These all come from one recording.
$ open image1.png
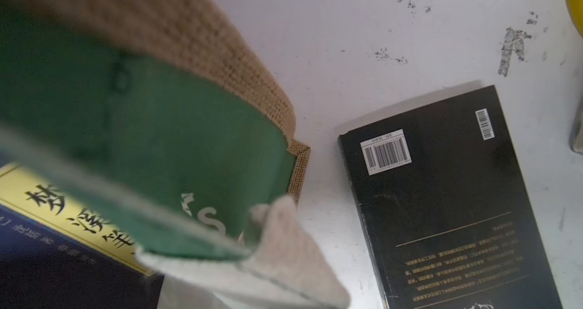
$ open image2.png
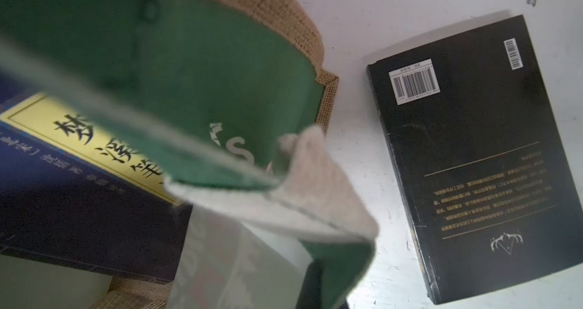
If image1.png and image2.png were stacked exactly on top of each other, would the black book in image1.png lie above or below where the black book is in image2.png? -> Below
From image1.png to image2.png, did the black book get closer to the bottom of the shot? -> No
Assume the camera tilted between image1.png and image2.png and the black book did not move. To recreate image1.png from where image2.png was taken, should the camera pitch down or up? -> Up
